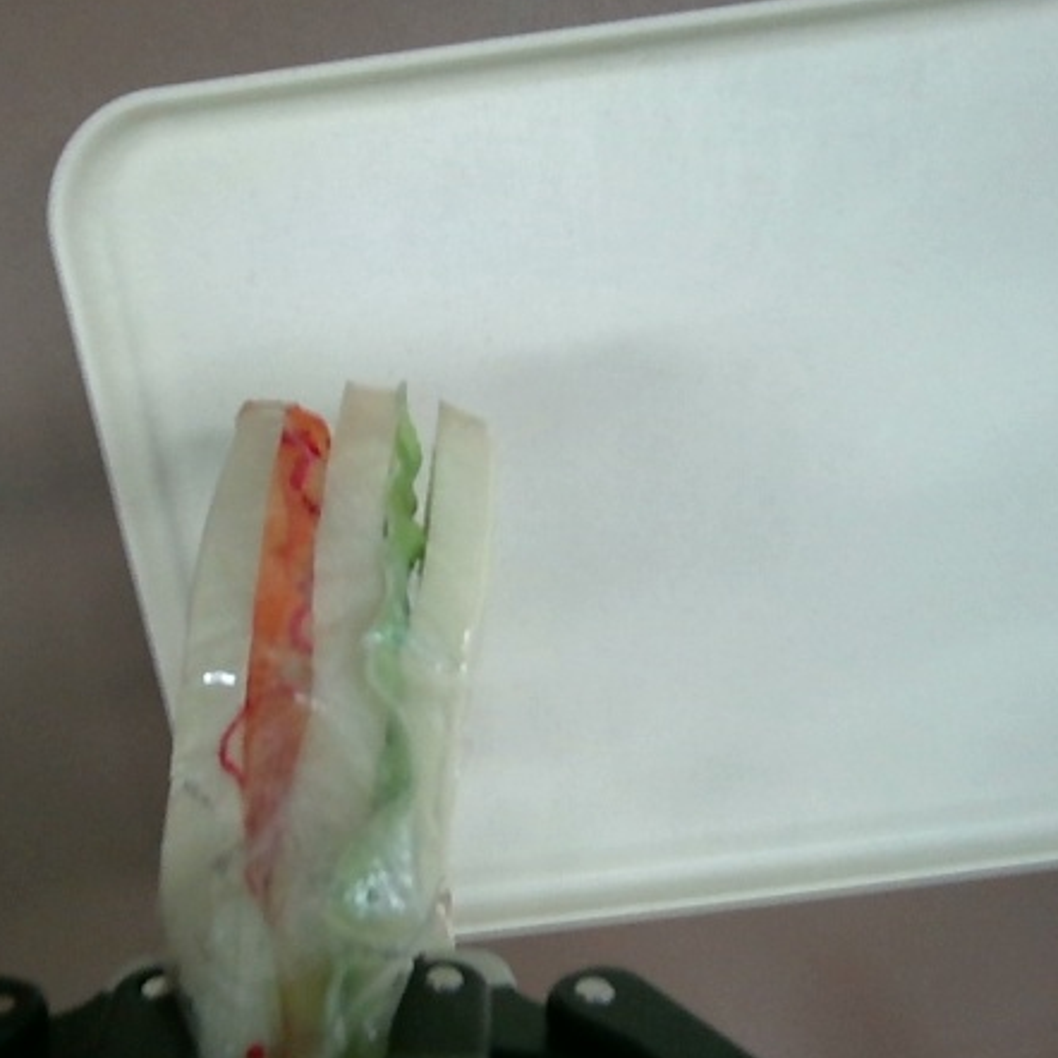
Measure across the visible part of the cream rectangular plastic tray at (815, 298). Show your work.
True size ≈ 27.1 cm
Edge pixels: (621, 26), (733, 900)
Apparent size = √((733 − 621)² + (900 − 26)²) = 881 px
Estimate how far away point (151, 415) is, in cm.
26.7
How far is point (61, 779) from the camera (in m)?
0.303
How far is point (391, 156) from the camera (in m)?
0.248
